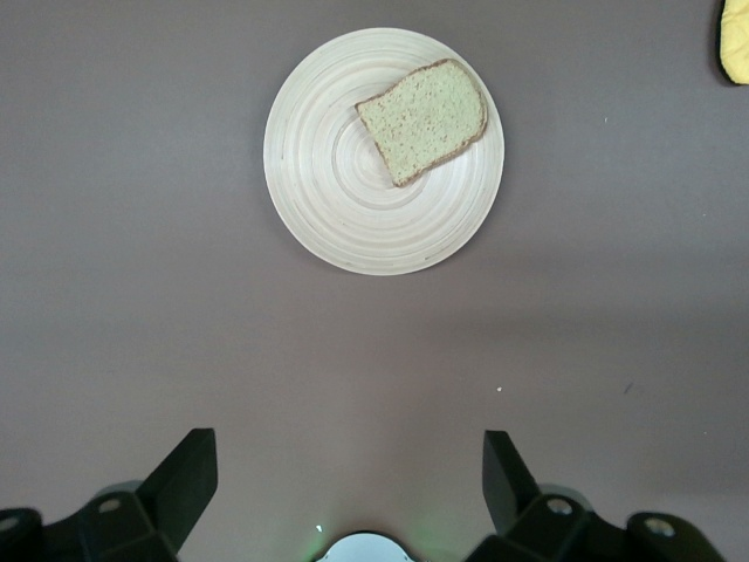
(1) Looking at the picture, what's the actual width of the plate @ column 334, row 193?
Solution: 30.3cm
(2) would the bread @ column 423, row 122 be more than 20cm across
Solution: no
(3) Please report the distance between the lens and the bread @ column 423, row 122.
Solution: 56.1cm
